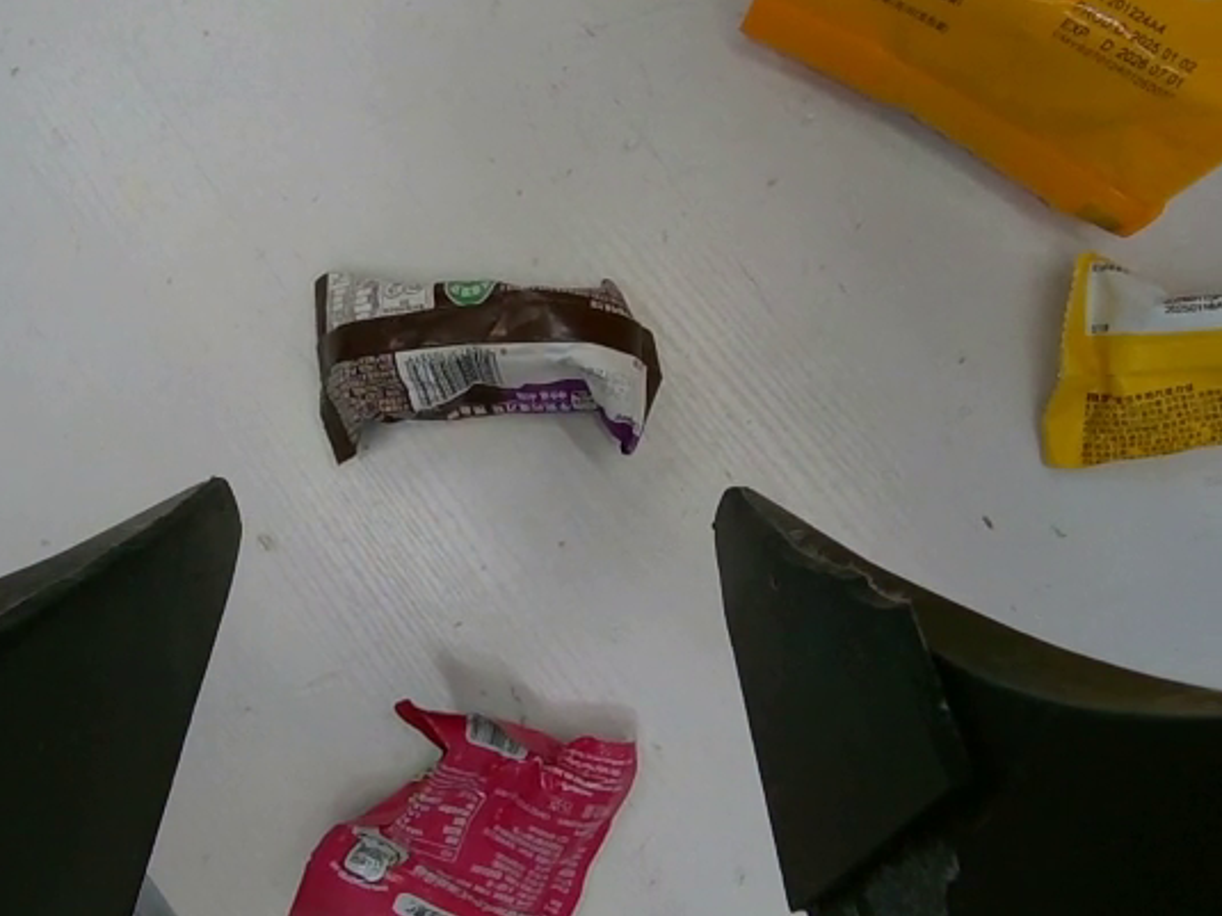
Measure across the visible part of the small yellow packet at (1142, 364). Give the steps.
True size ≈ 5.2 cm
Endpoints: (1142, 279), (1142, 455)
Size in pixels = 455 - 279 = 176 px
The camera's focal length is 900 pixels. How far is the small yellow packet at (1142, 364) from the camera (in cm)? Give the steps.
Distance from the camera = focal length × true size / size in pixels = 900 × 5.2 / 176 = 26.6 cm
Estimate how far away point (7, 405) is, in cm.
31.6
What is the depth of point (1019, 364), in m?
0.279
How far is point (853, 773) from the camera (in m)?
0.092
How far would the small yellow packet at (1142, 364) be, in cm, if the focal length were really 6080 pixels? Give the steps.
Distance from the camera = focal length × true size / size in pixels = 6080 × 5.2 / 176 = 179.6 cm
